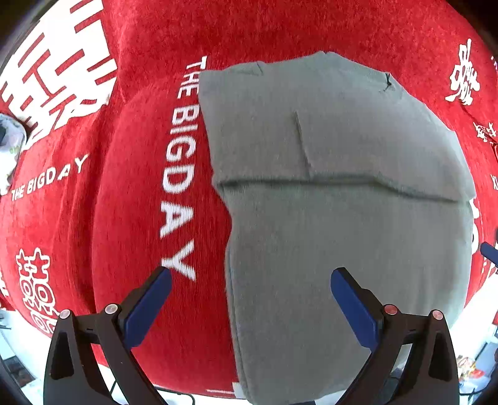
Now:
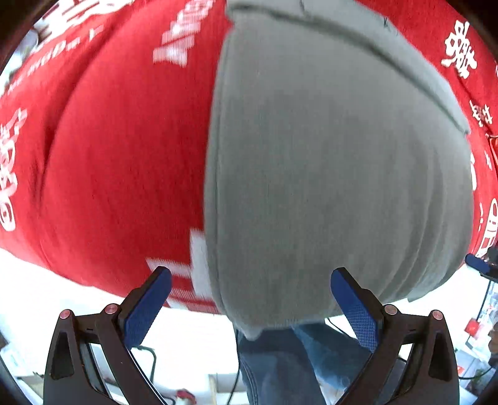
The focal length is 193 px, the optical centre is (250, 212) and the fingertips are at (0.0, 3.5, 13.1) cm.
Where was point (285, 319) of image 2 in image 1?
[306, 394]
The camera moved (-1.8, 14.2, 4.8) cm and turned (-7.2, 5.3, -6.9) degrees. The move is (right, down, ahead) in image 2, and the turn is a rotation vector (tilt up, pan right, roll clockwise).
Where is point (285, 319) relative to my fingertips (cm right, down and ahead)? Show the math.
Same point in image 1: (306, 394)
Lens distortion: too large to triangulate
Depth ≈ 13.8 cm
Right of the camera ≈ 2.9 cm
Down from the camera ≈ 8.7 cm
From the fingertips = (right, down, depth) - fingertips = (2.9, 8.7, 13.8) - (0.0, 3.5, 13.1) = (2.9, 5.2, 0.7) cm
Is that point where the fingertips would close? no
